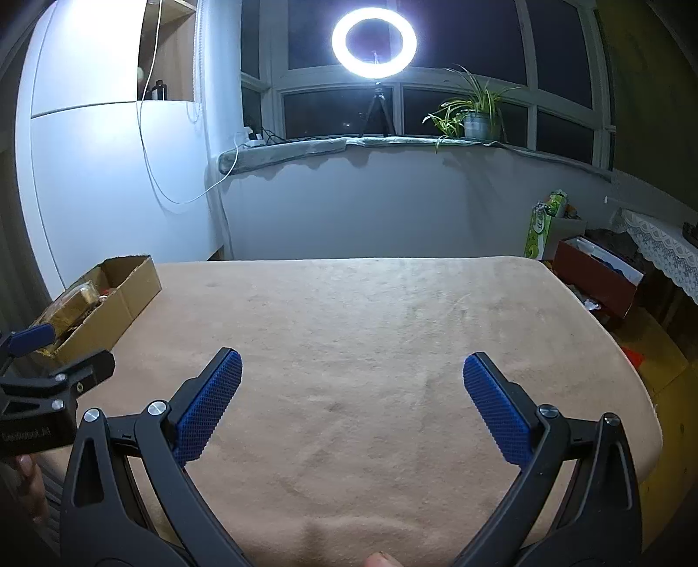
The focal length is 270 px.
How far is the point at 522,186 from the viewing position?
28.74 inches

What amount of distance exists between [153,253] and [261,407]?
557mm

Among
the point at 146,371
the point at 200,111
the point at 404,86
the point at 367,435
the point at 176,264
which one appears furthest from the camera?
the point at 404,86

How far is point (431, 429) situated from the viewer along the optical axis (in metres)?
0.177

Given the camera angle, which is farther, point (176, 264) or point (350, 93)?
point (350, 93)

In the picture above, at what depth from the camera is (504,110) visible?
1.197 m

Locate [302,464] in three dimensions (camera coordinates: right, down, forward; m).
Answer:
(-0.033, 0.135, 0.157)

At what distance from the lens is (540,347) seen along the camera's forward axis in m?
0.233

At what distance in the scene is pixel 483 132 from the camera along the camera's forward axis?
68.2 centimetres

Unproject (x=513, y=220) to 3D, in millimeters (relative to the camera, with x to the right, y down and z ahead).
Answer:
(569, -195, 795)

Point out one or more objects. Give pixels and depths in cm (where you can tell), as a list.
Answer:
- ring light (373, 40)
- potted plant (473, 111): 64.2 cm
- green carton (541, 227): 72.6 cm

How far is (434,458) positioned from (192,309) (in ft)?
1.128

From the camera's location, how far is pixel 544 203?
709mm

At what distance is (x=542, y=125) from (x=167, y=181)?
1.952 m

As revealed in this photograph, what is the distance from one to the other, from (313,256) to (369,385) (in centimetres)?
69.8

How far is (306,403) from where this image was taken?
0.208 meters

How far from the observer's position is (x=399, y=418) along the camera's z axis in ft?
0.622

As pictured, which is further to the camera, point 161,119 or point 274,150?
point 274,150
